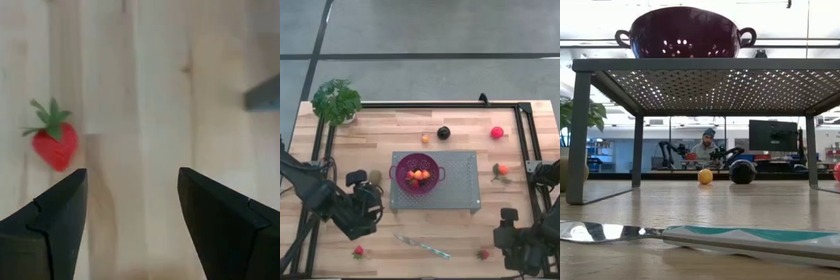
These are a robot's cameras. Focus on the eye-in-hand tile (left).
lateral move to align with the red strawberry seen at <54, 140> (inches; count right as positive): -2
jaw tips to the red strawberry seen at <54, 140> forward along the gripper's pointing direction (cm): 6
